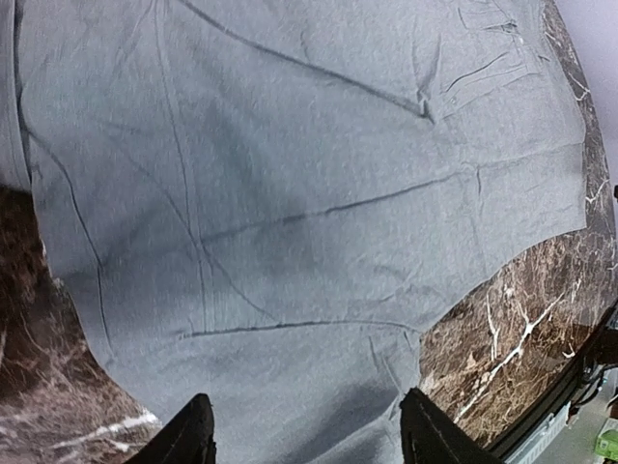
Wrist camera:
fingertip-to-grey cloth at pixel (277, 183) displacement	0.016 meters to the left, 0.037 meters up, 0.122 meters forward
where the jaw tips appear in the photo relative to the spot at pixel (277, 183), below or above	below
